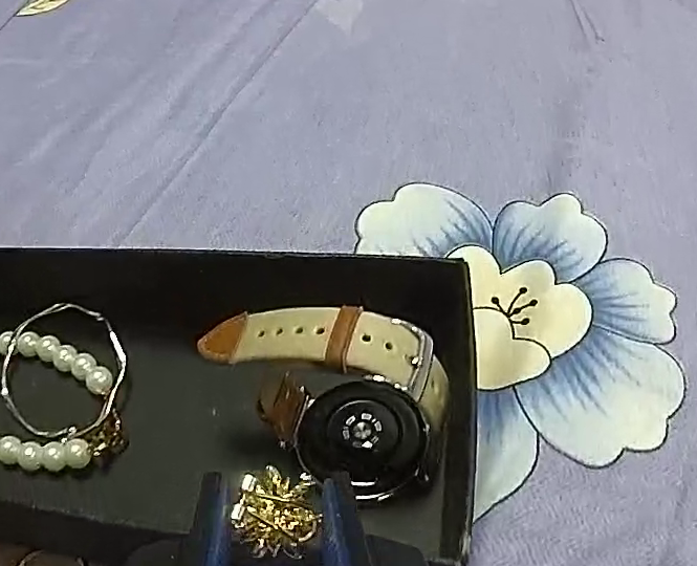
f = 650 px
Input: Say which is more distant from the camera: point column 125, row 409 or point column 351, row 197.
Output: point column 351, row 197
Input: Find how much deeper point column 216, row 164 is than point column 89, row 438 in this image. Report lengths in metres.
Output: 0.096
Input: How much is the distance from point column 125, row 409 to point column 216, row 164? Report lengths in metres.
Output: 0.130
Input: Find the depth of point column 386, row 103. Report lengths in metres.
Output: 0.312
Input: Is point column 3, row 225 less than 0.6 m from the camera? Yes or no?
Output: yes
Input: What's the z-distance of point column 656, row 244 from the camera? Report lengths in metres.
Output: 0.240
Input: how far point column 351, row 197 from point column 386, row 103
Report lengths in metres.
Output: 0.066
